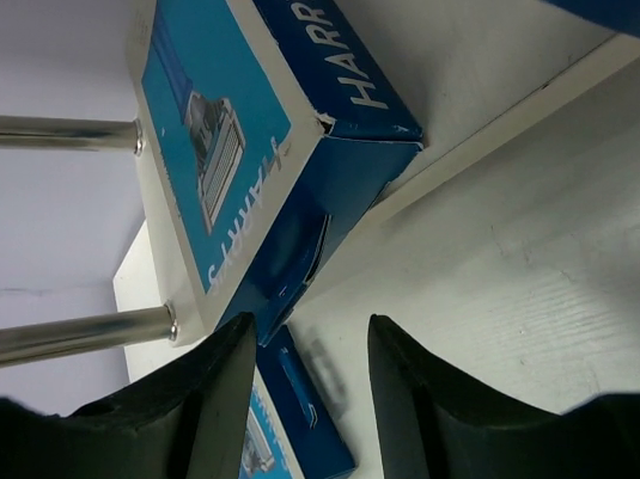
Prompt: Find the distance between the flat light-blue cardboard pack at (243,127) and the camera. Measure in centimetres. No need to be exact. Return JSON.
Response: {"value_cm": 15}

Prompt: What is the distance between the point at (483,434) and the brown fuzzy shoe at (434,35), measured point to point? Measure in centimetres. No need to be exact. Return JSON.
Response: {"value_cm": null}

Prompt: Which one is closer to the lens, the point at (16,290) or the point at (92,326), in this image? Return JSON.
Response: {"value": "point at (92,326)"}

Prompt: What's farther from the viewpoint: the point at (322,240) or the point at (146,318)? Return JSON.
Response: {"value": "point at (146,318)"}

